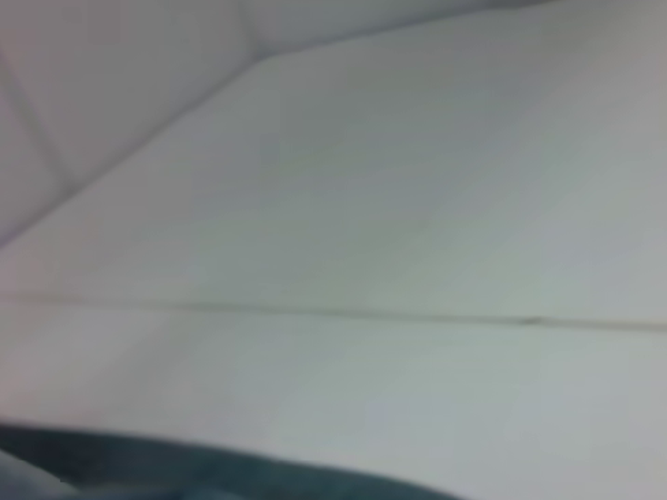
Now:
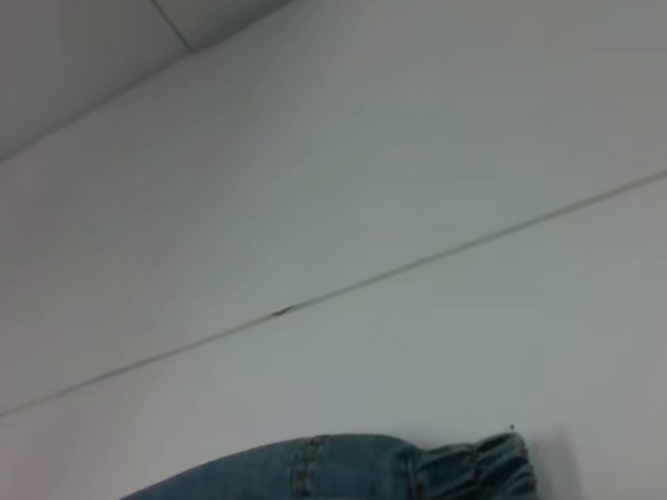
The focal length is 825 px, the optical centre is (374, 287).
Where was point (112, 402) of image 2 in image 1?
[343, 339]
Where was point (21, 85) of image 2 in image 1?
out of view
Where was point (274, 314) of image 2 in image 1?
[521, 319]
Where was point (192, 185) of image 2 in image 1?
[459, 152]
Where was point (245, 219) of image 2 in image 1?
[508, 209]
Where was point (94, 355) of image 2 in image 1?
[333, 286]
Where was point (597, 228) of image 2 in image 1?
out of view
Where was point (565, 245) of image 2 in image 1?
out of view
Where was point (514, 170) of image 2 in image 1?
out of view
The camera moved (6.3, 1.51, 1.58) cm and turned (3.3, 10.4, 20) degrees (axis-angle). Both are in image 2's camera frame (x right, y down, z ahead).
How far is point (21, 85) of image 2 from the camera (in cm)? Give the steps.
Same point in image 1: out of view, so can't triangulate
Estimated depth ≈ 109.9 cm
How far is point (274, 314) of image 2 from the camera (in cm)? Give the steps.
Same point in image 1: (521, 319)
Lens distortion: small
Without the rotation = (521, 319) rotated by (-3.3, -10.4, -20) degrees = (383, 339)
Disparity in x = 383 − 274 = 109 px
Pixels from centre = 383 − 374 = 9 px
Depth = (focal length × move right − pixels from centre × move ahead) / disparity = (825 × 6.3 − 9 × 1.58) / 109 = (5197.5 − 14.22) / 109 = 5183.28 / 109 = 47.6 cm
